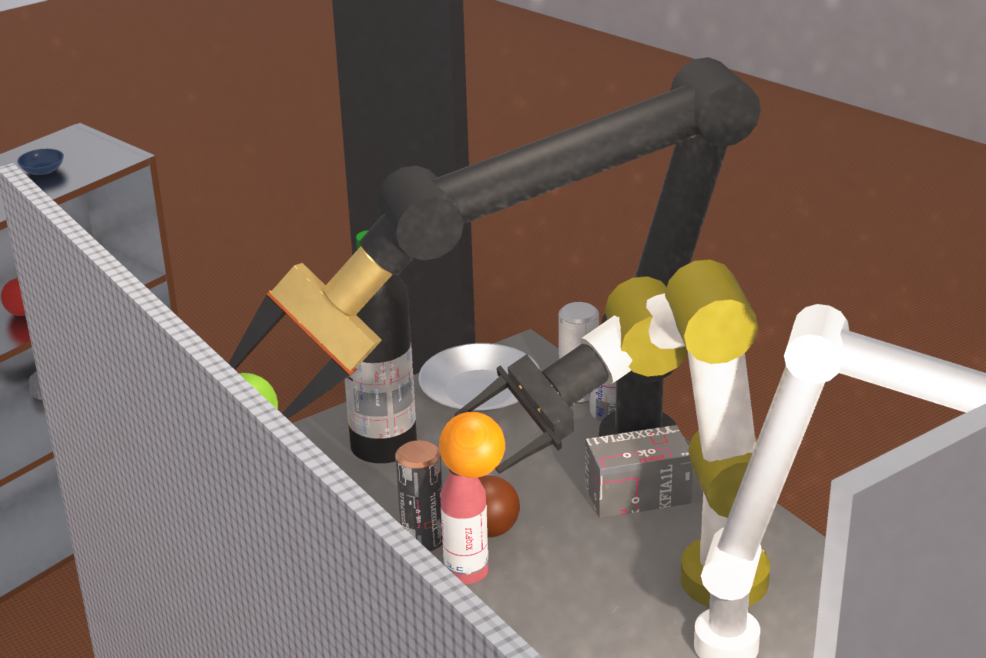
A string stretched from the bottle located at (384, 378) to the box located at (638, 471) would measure 0.34 metres.
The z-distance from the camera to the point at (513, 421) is 2.23 metres.
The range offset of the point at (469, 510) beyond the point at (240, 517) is 0.36 metres.
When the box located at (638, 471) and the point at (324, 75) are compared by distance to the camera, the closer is the box located at (638, 471).
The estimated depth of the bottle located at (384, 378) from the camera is 2.09 metres.
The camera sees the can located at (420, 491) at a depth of 1.95 metres.
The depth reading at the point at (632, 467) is 2.02 metres.
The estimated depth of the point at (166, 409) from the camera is 1.62 metres.
